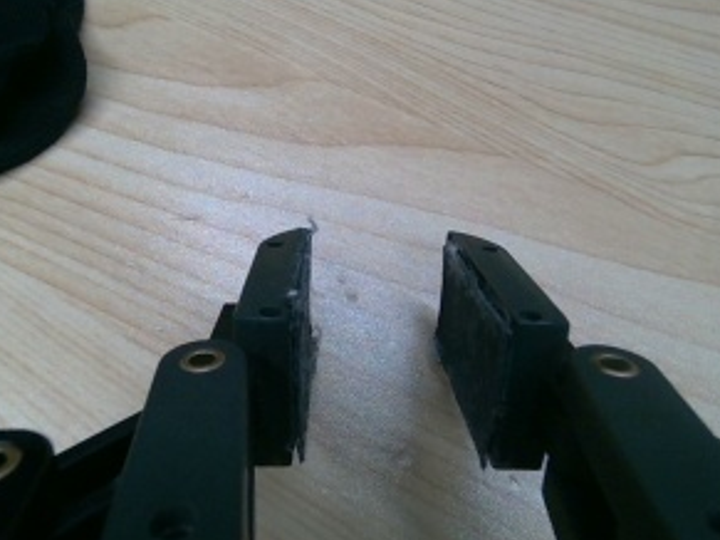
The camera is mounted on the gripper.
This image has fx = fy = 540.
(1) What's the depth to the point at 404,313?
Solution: 11.3 cm.
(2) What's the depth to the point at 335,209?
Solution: 12.5 cm.
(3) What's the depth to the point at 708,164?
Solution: 13.9 cm.
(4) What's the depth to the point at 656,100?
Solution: 15.0 cm.
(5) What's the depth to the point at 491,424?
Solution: 7.7 cm.
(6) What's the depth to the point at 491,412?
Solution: 7.7 cm.
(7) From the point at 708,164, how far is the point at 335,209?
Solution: 9.5 cm.
